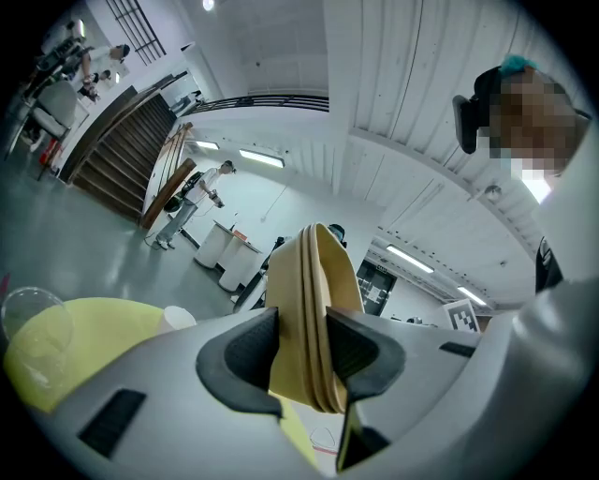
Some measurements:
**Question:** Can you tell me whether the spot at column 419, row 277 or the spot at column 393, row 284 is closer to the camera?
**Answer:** The spot at column 419, row 277.

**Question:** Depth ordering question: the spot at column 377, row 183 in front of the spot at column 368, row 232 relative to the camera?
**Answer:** yes

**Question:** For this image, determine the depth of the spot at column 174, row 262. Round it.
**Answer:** 1.5 m.

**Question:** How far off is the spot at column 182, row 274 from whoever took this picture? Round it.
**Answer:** Estimated at 1.4 m.

